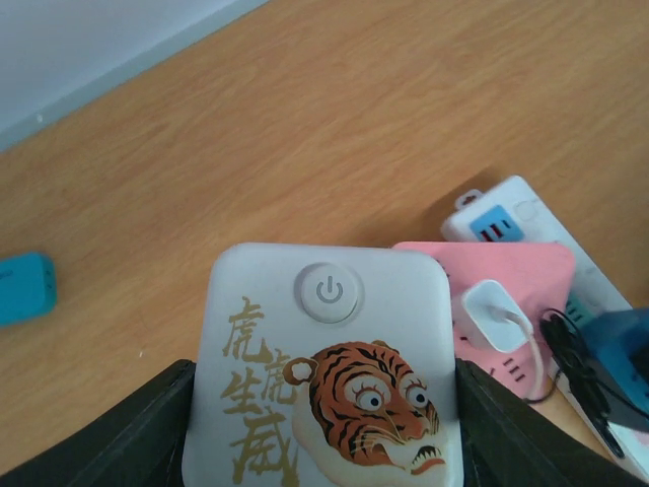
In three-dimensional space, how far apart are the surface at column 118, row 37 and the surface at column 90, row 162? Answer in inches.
5.0 inches
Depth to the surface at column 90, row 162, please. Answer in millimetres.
380 millimetres
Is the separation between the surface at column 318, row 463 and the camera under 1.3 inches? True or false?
false
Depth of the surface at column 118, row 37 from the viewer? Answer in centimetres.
38.6 centimetres
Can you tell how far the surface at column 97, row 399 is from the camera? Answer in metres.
0.325 metres
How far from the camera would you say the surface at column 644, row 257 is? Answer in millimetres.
346 millimetres
